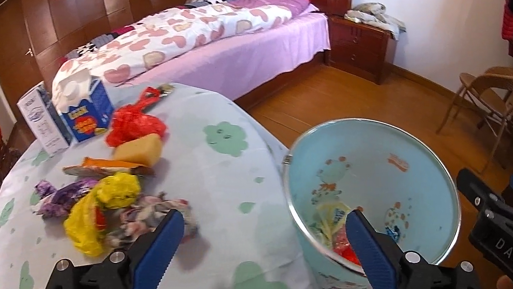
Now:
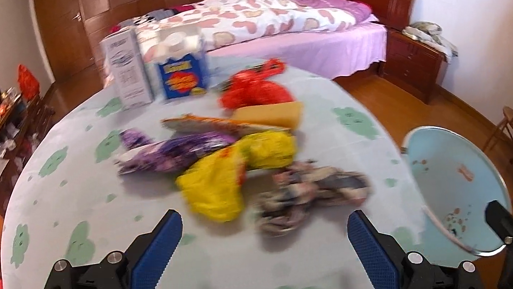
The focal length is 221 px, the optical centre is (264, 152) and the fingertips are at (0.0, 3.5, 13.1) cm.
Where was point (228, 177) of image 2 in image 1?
[87, 220]
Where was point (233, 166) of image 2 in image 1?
[88, 210]
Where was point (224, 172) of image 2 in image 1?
[84, 216]
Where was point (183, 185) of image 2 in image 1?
[65, 228]
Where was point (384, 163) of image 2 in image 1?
[243, 183]
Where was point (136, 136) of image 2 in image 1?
[45, 187]
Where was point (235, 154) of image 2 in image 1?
[89, 200]
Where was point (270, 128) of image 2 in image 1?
[120, 169]
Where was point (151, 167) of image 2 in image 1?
[53, 214]
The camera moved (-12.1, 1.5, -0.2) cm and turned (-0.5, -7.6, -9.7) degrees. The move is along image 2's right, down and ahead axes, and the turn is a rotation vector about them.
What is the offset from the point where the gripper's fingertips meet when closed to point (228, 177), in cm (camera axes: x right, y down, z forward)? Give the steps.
Same point in image 1: (87, 220)
Lens distortion: too large to triangulate
Depth by eye ≈ 16.7 cm
Right of the camera = (x - centre x) × depth / focal length = (228 - 264) × 16.7 / 221 = -2.7 cm
Down from the camera = (y - centre y) × depth / focal length = (177 - 152) × 16.7 / 221 = 1.9 cm
Offset = (right, down, depth) - fingertips = (-2.7, 1.9, 16.7) - (0.0, 3.5, 13.1) = (-2.7, -1.6, 3.6) cm
Between the fingers? no
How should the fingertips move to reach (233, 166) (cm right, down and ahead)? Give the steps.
Same point in image 1: (88, 210)
Lens distortion: too large to triangulate
Depth by eye ≈ 16.8 cm
Right of the camera = (x - centre x) × depth / focal length = (233 - 264) × 16.8 / 221 = -2.4 cm
Down from the camera = (y - centre y) × depth / focal length = (166 - 152) × 16.8 / 221 = 1.1 cm
Offset = (right, down, depth) - fingertips = (-2.4, 1.1, 16.8) - (0.0, 3.5, 13.1) = (-2.4, -2.4, 3.7) cm
Between the fingers? no
